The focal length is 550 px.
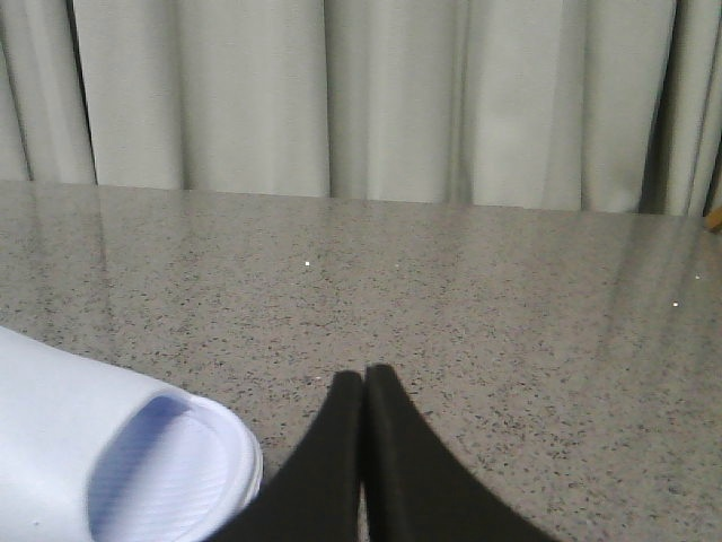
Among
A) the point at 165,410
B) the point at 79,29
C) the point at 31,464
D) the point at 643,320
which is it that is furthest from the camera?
the point at 79,29

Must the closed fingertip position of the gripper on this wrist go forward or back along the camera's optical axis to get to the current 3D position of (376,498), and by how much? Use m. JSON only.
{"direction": "back", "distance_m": 0.030}

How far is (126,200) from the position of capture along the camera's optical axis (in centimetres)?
57.7

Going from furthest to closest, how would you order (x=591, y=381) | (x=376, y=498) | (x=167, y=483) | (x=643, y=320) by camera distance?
(x=643, y=320) → (x=591, y=381) → (x=167, y=483) → (x=376, y=498)

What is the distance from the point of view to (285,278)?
41.5 centimetres

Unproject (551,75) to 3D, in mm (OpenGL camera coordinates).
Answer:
(190, 189, -571)

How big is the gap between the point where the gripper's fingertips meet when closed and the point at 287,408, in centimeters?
16.4

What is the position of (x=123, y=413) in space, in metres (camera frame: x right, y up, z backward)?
(-0.085, -0.055, -0.197)

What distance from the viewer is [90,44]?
1.867 ft

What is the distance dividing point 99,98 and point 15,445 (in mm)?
503

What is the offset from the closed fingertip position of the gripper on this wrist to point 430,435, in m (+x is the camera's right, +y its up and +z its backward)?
(0.009, 0.005, 0.032)

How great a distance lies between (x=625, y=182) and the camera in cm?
62.7

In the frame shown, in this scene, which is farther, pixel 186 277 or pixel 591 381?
pixel 186 277

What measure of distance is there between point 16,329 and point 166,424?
0.164 meters

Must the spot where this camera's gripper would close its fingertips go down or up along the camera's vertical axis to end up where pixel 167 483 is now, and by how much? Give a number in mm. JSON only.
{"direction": "down", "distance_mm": 49}

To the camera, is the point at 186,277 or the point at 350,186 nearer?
the point at 186,277

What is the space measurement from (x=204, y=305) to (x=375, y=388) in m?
0.287

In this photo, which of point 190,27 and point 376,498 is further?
point 190,27

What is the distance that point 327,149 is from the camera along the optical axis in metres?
0.620

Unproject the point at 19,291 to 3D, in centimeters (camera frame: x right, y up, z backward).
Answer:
(-23.2, -2.2, -37.3)

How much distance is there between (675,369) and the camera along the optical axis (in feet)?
1.055

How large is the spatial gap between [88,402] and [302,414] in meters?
0.100

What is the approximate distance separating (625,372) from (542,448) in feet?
0.314

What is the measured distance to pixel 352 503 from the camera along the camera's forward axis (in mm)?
69

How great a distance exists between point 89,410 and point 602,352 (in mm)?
278

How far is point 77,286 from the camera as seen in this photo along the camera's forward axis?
0.385 m

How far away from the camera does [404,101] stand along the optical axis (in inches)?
23.37
